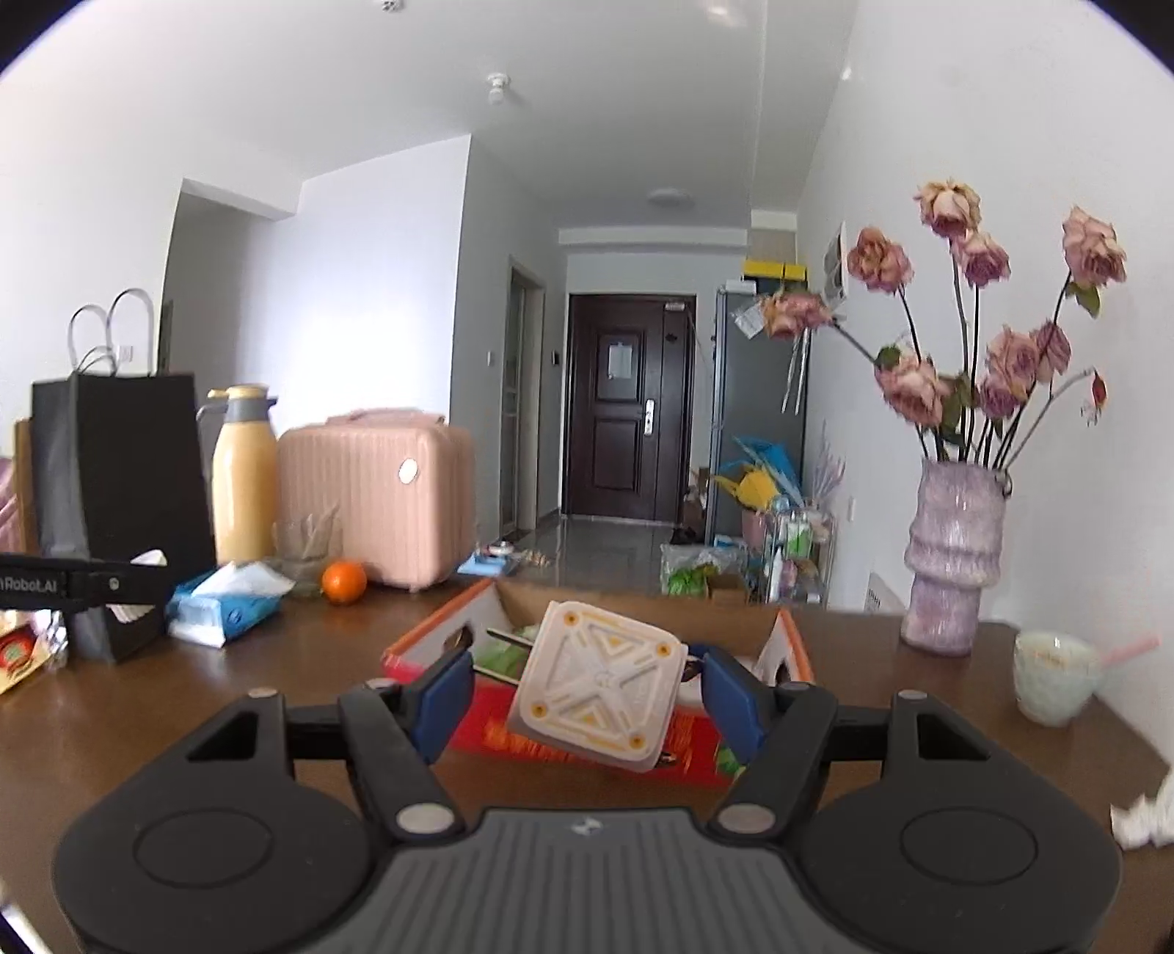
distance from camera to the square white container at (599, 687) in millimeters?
129 mm
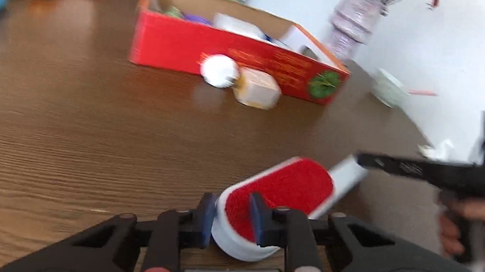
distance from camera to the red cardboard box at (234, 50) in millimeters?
308 mm
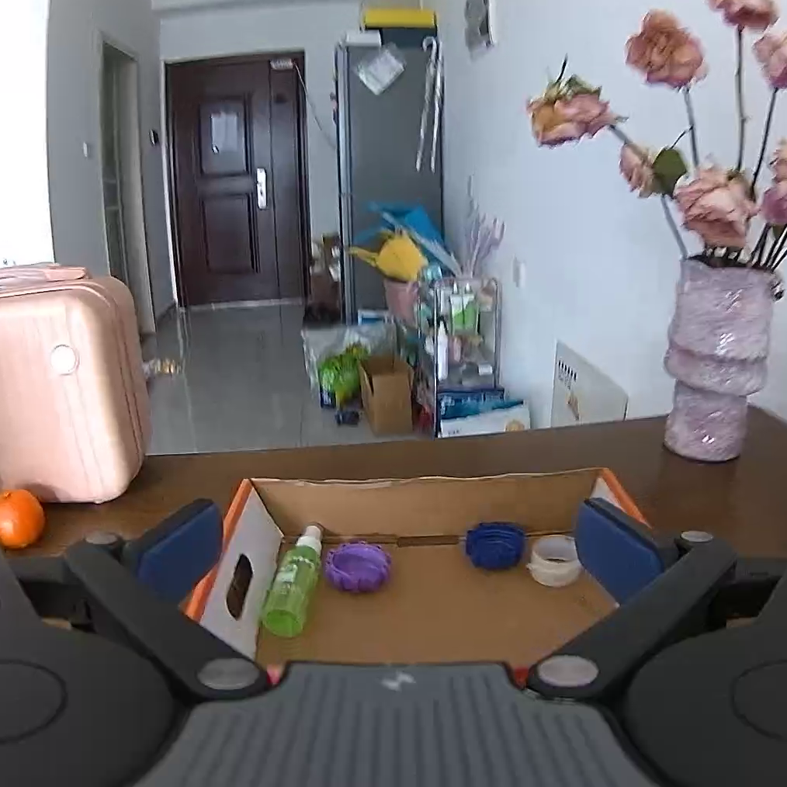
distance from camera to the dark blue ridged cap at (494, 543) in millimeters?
485 mm
